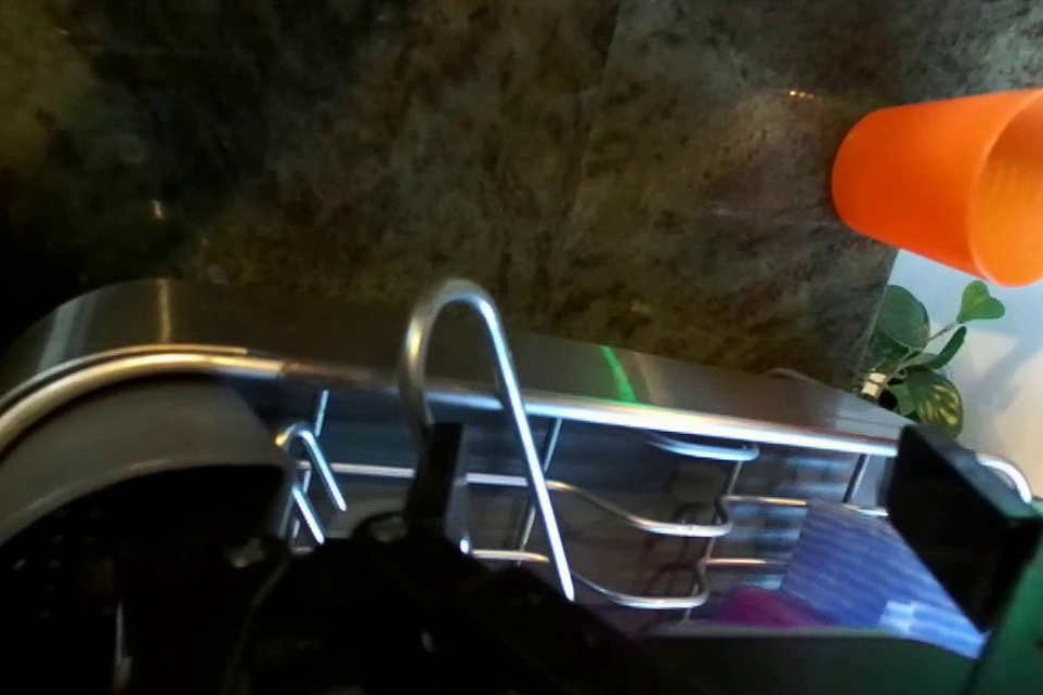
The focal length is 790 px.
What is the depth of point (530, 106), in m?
0.299
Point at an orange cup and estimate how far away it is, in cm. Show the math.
Position in the image: (966, 172)
Edges: (961, 98), (981, 277)
Size in the image = √((981 - 961)² + (277 - 98)²) = 180 px
Real size ≈ 7.2 cm
Distance from the camera = focal length · real size / size in the image = 790 · 7.2 / 180 = 31.6 cm
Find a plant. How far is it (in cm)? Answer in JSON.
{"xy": [917, 394], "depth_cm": 56.3}
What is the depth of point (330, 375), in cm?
17.2
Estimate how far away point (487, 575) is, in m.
0.097
